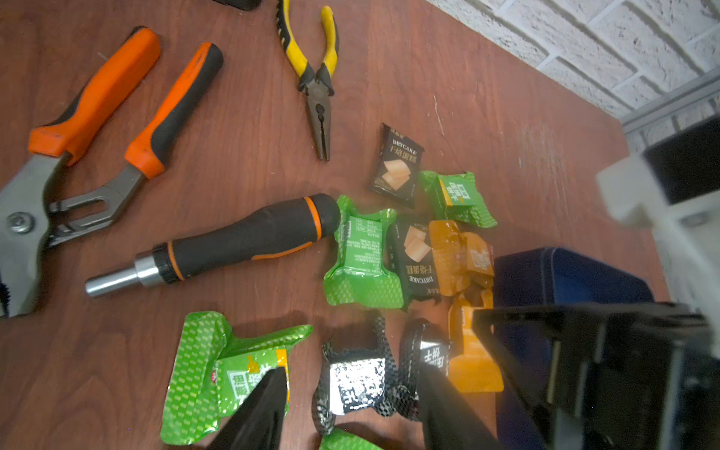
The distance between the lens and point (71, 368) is 14.0 cm.
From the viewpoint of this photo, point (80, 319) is 14.6 cm away.
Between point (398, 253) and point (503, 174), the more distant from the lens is point (503, 174).
